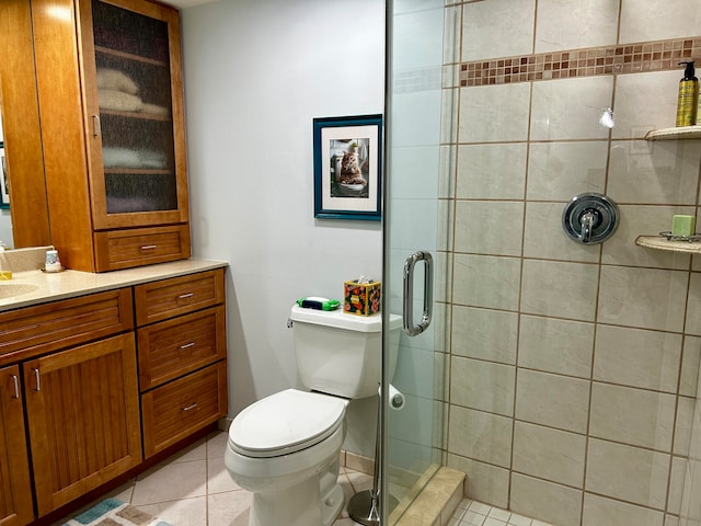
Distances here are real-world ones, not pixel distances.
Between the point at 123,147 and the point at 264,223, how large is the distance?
71cm

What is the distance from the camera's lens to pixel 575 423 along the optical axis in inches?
69.0

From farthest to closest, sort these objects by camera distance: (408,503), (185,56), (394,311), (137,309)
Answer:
(185,56), (137,309), (408,503), (394,311)

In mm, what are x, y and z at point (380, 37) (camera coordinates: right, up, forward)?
(118, 883, 2014)

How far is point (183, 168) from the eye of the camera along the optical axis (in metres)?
2.56

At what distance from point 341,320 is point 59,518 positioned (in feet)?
4.33

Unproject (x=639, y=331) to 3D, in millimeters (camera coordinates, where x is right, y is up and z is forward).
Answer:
(917, -217, 1630)

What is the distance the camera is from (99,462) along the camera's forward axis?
202 centimetres

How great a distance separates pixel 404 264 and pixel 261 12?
147 centimetres

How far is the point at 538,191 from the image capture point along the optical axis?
1.72 meters

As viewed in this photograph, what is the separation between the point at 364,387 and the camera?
2.05 metres

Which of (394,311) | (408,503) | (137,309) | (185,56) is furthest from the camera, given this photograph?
(185,56)

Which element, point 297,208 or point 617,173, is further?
point 297,208

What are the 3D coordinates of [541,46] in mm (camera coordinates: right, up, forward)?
(615, 696, 1652)

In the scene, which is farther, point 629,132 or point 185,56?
point 185,56

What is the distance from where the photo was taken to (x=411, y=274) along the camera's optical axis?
1495 mm

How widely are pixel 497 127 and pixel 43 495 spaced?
206 cm

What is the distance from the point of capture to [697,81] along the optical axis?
4.63 ft

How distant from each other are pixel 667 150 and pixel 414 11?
851 millimetres

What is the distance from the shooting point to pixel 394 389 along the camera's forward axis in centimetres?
150

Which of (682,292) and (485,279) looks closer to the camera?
(682,292)

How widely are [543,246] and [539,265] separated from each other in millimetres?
69

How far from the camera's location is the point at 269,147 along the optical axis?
7.67ft
